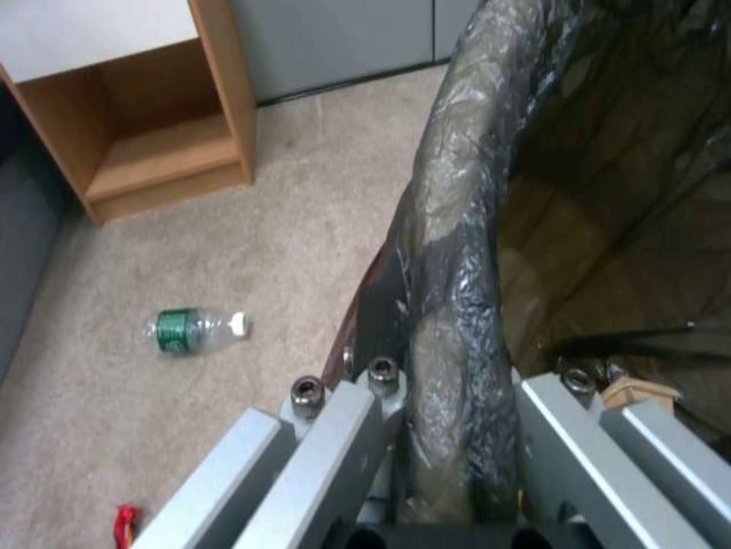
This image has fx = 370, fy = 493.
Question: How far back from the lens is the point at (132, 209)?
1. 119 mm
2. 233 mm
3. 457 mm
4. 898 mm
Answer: 4

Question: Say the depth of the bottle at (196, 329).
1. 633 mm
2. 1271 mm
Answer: 1

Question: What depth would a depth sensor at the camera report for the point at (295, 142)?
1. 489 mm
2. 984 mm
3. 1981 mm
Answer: 2

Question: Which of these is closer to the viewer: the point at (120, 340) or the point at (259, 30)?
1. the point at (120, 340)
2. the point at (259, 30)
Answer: 1

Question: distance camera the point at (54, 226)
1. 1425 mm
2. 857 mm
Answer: 2

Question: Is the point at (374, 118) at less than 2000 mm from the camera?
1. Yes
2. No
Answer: 1

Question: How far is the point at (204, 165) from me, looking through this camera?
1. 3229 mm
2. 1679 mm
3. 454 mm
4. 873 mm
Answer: 4

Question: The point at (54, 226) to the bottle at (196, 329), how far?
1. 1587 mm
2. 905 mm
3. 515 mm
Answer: 3

